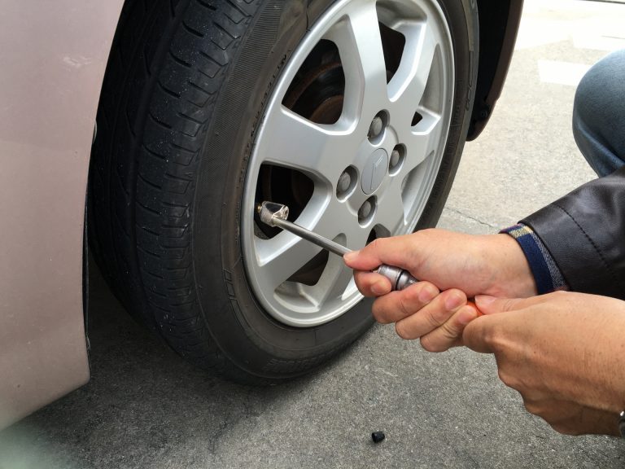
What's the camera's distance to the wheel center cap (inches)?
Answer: 39.1 inches
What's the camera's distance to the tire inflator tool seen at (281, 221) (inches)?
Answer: 36.0 inches
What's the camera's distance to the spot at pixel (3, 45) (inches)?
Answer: 26.6 inches
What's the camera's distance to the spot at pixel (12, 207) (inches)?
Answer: 28.3 inches
